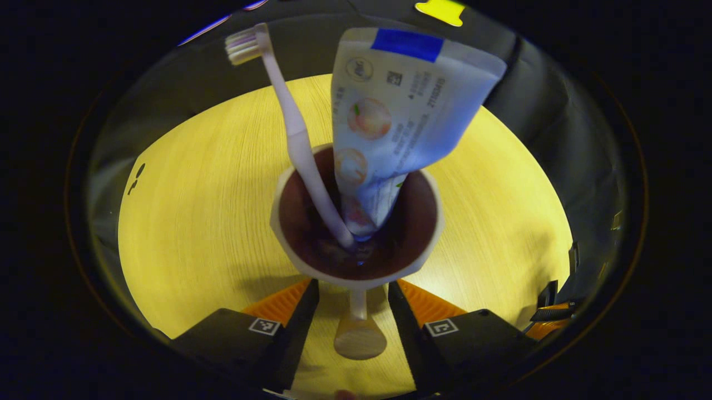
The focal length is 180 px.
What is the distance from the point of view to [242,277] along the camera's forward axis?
0.511ft

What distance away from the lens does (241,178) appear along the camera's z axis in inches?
8.11

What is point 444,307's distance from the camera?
0.085 m

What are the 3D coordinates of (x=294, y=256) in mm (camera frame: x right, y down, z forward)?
(-25, 24, 68)

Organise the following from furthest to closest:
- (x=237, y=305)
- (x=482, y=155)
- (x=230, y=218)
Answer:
(x=482, y=155)
(x=230, y=218)
(x=237, y=305)

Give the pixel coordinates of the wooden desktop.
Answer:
(195,222)

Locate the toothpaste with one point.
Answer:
[397,105]

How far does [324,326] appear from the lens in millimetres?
140

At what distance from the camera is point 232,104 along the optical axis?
0.943 feet

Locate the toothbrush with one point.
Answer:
(289, 119)

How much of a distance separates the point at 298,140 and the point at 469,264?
0.219 metres

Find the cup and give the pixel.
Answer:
[357, 266]

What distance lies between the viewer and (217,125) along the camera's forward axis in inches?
10.09

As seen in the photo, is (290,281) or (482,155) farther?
(482,155)

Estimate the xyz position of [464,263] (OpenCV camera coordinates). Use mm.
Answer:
(129, 77, 171)

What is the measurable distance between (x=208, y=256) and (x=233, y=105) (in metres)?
0.381

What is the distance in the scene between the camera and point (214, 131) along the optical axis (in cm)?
24.8

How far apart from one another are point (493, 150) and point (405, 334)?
354 millimetres

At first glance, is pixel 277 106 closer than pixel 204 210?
No

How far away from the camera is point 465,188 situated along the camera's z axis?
21.0 cm

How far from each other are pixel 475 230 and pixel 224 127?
0.468 metres
